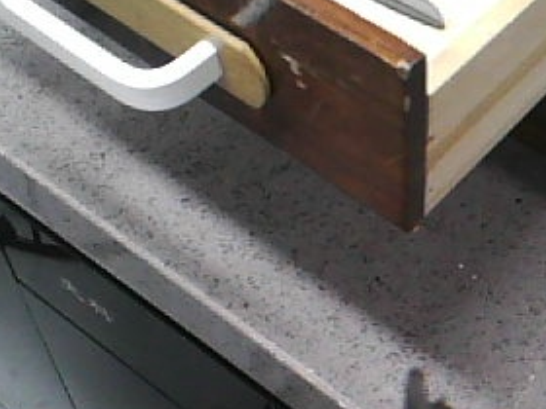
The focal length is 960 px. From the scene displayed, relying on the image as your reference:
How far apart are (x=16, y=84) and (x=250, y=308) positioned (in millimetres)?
191

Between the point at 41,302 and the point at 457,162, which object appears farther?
the point at 41,302

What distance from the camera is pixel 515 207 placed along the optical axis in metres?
0.454

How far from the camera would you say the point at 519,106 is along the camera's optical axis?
33.8 centimetres

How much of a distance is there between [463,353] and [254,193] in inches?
5.17

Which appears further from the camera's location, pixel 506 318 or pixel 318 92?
pixel 506 318

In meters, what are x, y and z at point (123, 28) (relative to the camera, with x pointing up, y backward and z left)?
(0.067, -0.377, 0.056)

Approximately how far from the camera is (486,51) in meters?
0.291

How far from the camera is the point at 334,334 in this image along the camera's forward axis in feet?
1.366

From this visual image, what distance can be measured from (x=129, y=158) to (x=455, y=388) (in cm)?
20.1

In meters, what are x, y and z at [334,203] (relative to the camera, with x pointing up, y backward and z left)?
(0.000, -0.463, -0.030)

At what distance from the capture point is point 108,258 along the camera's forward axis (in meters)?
0.493

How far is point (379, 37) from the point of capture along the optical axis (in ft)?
0.888

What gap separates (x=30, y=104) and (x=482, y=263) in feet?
0.814

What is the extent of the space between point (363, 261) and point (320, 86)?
156 millimetres

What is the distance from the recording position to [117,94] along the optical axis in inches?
12.96

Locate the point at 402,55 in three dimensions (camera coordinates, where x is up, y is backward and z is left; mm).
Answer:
(41, -265, -36)

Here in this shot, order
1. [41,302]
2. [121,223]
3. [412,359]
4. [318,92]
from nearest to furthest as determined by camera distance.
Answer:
1. [318,92]
2. [412,359]
3. [121,223]
4. [41,302]

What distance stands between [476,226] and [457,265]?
26 millimetres

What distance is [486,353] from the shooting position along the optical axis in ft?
1.327

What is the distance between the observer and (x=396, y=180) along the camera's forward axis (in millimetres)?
302

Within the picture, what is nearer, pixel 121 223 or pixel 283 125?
pixel 283 125

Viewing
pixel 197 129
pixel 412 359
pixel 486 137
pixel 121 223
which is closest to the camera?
pixel 486 137
